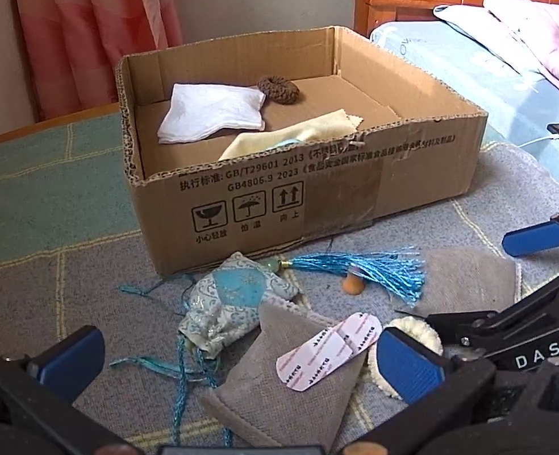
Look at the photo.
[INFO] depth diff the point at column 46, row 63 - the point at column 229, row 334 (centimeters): 46.5
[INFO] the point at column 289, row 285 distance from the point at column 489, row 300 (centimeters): 12.4
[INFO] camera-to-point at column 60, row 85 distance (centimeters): 71.4
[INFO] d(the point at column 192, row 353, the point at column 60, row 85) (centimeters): 71.9
